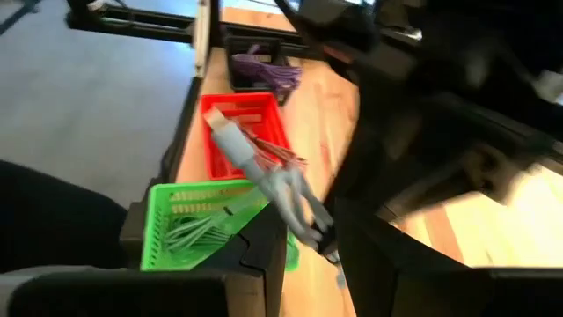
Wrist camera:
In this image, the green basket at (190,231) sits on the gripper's left.
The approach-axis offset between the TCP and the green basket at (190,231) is 0.187 m.
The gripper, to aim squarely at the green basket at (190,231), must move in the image down.
